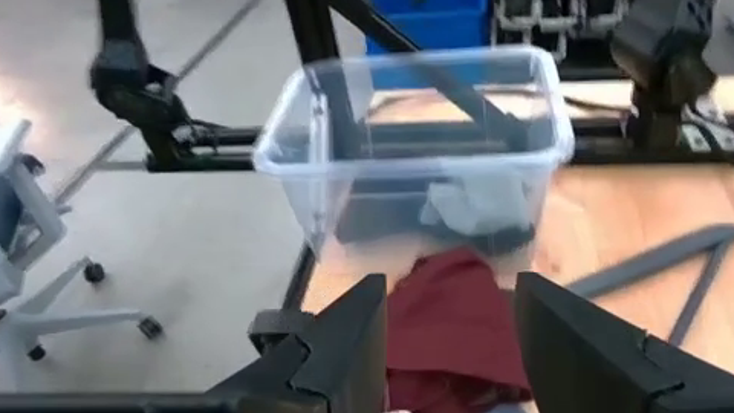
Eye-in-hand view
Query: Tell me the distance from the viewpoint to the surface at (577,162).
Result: 0.56 meters
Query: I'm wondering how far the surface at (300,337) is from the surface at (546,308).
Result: 0.04 meters
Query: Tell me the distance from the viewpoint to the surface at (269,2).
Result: 3.97 meters
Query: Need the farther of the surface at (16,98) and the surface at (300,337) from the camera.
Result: The surface at (16,98)
